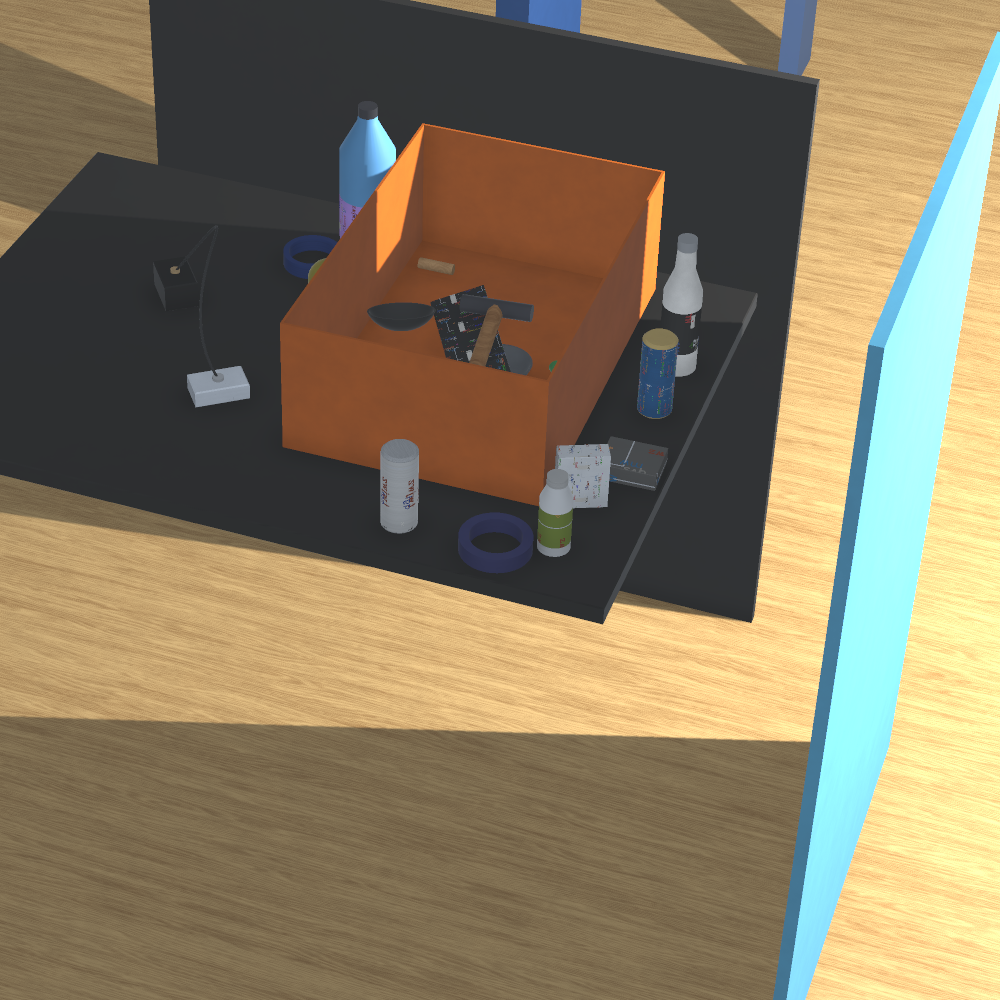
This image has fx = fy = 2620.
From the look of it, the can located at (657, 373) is 3.9 metres from the camera.
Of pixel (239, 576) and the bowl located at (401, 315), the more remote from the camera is pixel (239, 576).
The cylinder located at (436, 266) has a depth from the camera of 4.2 metres.
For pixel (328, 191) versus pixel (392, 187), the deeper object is pixel (328, 191).
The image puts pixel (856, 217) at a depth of 6.1 metres.
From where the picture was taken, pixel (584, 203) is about 4.1 metres away.
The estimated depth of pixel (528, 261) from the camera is 4.2 metres.
